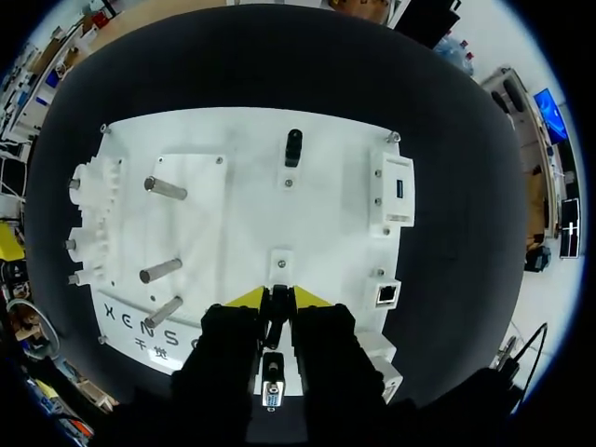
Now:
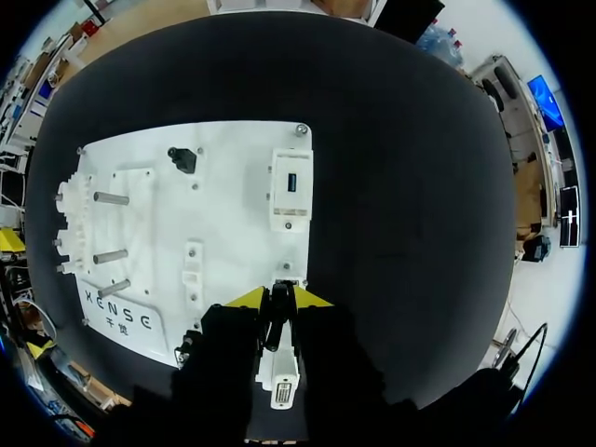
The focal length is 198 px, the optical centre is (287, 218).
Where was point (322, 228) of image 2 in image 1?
[407, 234]
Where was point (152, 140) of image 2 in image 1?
[218, 121]
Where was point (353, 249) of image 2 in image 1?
[427, 253]
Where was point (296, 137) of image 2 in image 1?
[386, 143]
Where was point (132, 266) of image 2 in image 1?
[188, 280]
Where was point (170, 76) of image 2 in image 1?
[232, 56]
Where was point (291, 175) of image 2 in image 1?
[398, 181]
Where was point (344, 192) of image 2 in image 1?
[422, 200]
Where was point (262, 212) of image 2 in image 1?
[361, 217]
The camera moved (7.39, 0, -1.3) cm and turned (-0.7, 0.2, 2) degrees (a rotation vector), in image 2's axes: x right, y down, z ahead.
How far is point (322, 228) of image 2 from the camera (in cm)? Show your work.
Match in image 1: (407, 234)
Lens distortion: too large to triangulate
Depth by eye ≈ 16.0 cm
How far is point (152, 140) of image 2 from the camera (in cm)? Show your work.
Match in image 1: (218, 121)
Lens distortion: too large to triangulate
Depth by eye ≈ 14.8 cm
